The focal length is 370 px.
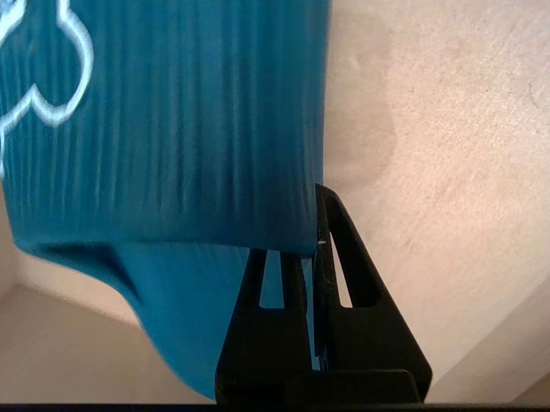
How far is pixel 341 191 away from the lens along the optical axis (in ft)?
0.56

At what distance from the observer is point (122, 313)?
0.804 feet

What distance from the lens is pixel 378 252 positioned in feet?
0.60

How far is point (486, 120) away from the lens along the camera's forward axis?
14.4cm

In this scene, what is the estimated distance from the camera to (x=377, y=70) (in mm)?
141

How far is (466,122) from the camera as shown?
0.15m

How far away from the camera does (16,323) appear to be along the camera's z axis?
0.742 ft

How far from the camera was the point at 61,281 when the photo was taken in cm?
23.8
